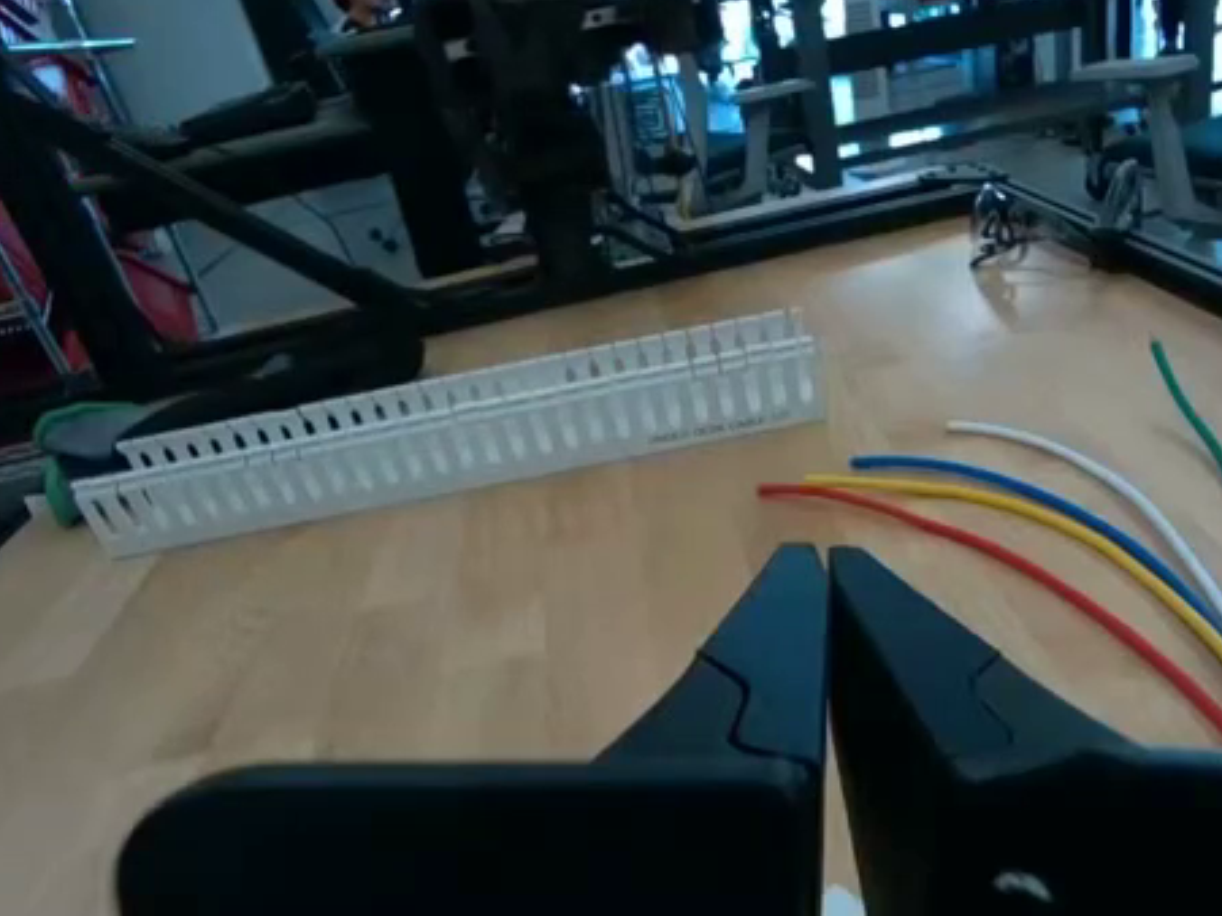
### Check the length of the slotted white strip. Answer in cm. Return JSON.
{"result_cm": 39.3}

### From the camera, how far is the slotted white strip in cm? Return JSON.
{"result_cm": 46.1}

